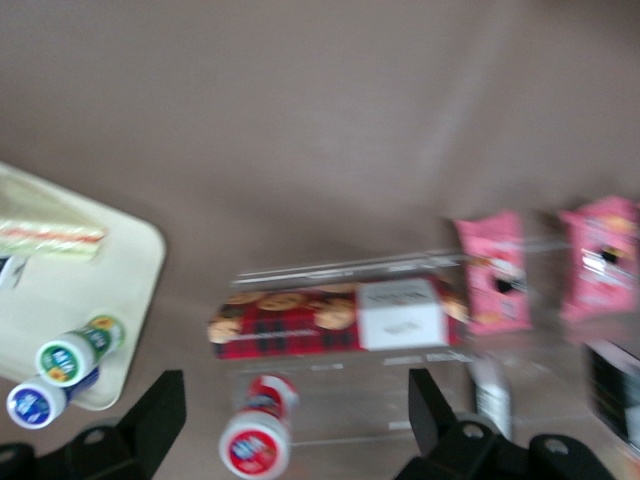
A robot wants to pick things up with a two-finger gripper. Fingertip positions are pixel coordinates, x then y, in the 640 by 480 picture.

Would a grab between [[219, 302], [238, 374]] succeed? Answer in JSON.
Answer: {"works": false, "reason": "off_balance"}

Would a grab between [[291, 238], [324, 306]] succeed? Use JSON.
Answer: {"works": false, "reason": "finger_hits_object"}

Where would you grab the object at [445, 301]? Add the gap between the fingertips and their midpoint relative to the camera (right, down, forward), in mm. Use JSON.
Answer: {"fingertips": [[317, 280], [329, 361]], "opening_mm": 87, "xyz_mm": [-1, 83, 394]}

